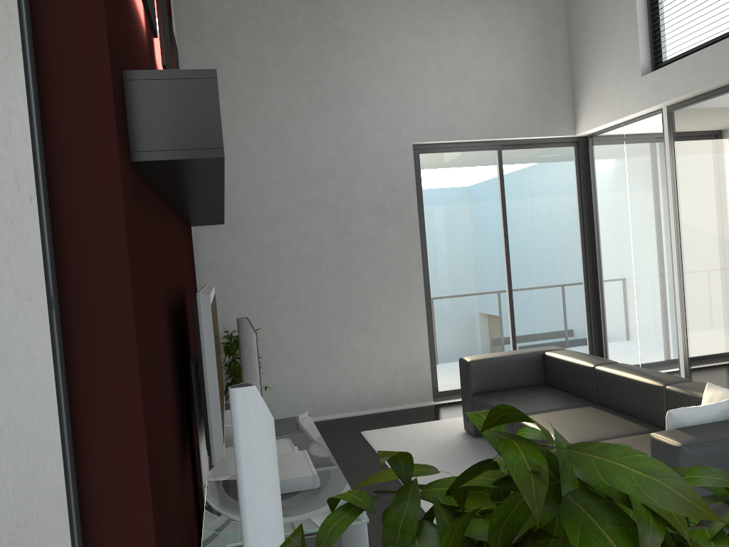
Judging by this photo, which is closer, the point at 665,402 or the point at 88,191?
the point at 88,191

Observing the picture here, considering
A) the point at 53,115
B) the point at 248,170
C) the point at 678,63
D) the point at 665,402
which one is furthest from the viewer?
the point at 248,170

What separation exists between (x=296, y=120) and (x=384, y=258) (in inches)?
63.8

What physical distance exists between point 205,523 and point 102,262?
1624 mm

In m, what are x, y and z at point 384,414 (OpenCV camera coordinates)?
(0.20, 1.41, 6.28)

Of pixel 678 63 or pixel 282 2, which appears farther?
pixel 282 2

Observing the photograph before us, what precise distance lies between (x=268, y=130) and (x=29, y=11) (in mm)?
4399

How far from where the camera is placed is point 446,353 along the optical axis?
666cm

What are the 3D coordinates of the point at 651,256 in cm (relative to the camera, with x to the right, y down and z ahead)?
(275, -17, 605)

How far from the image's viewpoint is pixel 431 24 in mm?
6477

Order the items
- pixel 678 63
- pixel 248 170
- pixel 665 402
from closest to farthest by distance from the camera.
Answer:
pixel 665 402, pixel 678 63, pixel 248 170

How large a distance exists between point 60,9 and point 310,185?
4.44 m

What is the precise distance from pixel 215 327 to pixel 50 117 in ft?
5.59

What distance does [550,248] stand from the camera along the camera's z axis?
6937mm

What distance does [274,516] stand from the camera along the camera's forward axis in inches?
92.5

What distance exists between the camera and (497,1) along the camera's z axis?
663cm

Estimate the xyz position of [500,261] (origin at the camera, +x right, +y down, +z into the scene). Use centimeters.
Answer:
(146, -13, 679)

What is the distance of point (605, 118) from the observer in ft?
20.7

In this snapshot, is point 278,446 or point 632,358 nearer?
point 278,446

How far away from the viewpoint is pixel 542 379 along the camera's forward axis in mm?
5352

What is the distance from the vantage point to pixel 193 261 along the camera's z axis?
5882mm

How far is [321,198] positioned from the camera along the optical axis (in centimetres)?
625

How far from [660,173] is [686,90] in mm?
868
